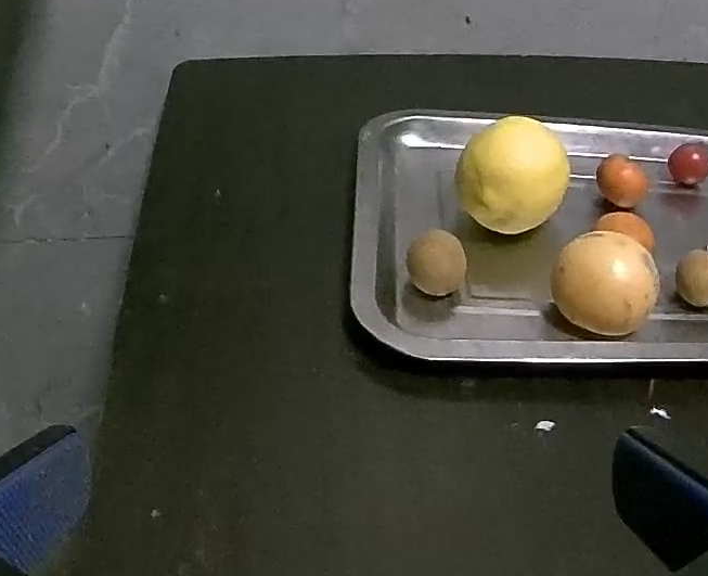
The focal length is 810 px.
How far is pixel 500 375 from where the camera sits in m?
0.32

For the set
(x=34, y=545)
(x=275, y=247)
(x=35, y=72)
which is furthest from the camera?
(x=35, y=72)

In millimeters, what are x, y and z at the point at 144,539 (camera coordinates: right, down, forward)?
(-70, 86, 261)

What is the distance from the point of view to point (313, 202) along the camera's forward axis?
418 millimetres

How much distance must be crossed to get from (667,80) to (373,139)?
0.816ft

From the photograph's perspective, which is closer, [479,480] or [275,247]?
[479,480]

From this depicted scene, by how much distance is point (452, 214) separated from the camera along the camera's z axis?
16.10 inches

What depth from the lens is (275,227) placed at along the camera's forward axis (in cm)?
39.9

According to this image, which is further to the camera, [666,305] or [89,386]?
[89,386]

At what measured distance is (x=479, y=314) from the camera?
352 mm

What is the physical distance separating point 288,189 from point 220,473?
18.4cm

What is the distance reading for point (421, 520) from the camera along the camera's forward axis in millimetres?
271

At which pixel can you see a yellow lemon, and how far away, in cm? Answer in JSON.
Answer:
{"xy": [512, 174], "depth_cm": 36.4}

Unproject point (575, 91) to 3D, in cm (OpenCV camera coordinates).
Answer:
(14.8, -13.0, 52.2)

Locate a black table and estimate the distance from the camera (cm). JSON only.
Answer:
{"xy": [256, 468], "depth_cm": 28.7}

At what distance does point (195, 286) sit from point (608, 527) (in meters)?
0.20

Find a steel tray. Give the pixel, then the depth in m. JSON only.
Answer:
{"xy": [380, 197], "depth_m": 0.394}

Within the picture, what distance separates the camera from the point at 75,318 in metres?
0.69

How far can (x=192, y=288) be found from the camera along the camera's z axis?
36.3 centimetres

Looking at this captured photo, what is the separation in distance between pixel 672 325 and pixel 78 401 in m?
0.58
